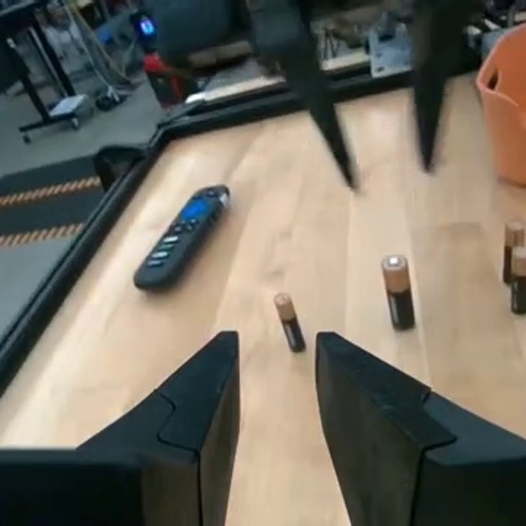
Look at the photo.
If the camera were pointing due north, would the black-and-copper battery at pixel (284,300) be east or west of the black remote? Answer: east
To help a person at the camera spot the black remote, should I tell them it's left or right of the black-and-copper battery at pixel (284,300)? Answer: left
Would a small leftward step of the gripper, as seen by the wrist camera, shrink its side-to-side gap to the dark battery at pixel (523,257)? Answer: no
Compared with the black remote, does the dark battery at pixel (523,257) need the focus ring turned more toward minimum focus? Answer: yes
